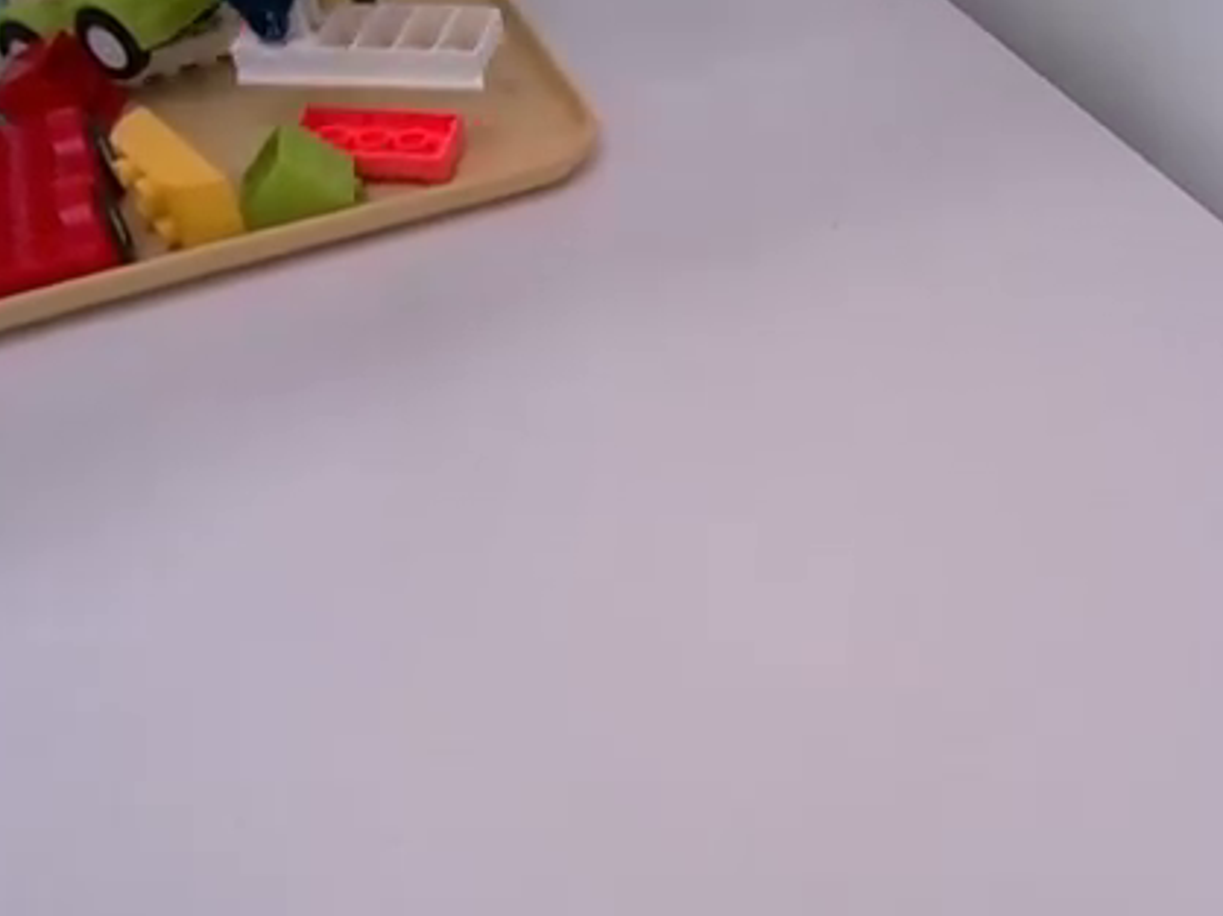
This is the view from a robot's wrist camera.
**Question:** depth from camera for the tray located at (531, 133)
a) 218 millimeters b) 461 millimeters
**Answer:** b)

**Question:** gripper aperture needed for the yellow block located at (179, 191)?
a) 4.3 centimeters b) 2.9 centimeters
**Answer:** b)

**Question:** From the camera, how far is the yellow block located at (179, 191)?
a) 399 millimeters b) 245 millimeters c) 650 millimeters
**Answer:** a)

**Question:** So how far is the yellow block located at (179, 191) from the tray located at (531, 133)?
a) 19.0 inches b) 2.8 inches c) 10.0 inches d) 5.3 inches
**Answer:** d)

